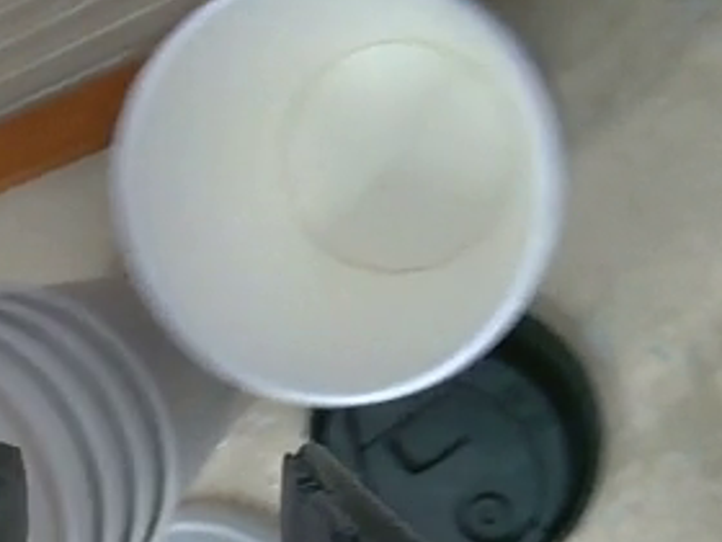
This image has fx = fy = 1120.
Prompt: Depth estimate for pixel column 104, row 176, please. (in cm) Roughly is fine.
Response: about 37 centimeters

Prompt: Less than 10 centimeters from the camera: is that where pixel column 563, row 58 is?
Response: no

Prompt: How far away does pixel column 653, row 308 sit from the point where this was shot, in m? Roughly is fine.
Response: about 0.35 meters

